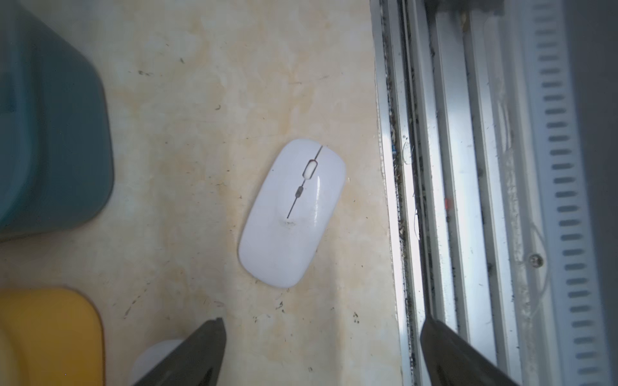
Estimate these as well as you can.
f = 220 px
Compared to 10 cm, is the glossy white mouse wider? Answer yes or no.
Answer: No.
Compute the real length of the glossy white mouse. I need it in cm.
Answer: About 11.3 cm.
Distance of the glossy white mouse from the lens? I need it in cm.
Answer: About 17.4 cm.
